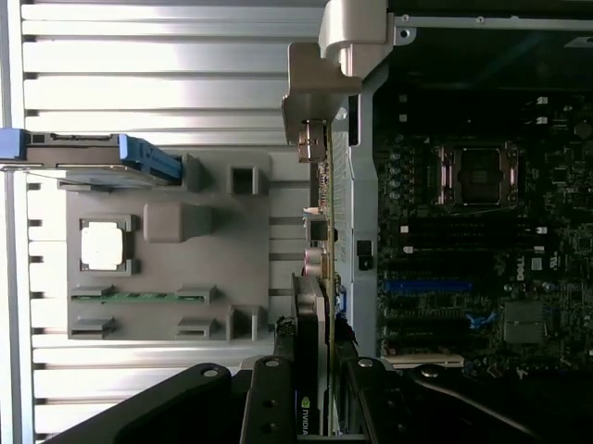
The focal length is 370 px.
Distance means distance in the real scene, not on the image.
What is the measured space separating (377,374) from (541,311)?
0.383 metres

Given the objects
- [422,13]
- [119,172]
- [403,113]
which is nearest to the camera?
[422,13]

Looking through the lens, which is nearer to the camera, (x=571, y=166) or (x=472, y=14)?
(x=472, y=14)

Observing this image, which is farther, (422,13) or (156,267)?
(156,267)

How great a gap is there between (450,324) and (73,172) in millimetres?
384

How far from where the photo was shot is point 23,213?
396 millimetres

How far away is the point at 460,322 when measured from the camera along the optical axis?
39.3 cm

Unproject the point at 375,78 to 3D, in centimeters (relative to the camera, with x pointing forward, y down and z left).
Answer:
(24.8, -10.1, -5.5)

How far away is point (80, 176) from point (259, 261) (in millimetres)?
191

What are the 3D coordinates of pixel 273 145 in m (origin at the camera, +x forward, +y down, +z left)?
(0.401, -0.089, 0.024)

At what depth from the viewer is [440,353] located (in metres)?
0.392

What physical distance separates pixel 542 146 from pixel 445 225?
138mm

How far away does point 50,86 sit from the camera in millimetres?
395

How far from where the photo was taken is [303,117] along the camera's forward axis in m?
0.144

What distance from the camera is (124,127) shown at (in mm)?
397

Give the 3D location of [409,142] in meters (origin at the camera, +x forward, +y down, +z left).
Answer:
(0.385, -0.088, -0.120)

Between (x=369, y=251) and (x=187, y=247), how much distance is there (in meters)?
0.230

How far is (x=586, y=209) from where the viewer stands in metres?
0.395

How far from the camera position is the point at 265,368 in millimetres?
104

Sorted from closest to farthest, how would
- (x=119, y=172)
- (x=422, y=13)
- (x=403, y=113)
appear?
(x=422, y=13) → (x=119, y=172) → (x=403, y=113)

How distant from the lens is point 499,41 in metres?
0.264

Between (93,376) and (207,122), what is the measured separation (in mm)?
310

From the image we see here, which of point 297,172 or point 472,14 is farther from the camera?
point 297,172
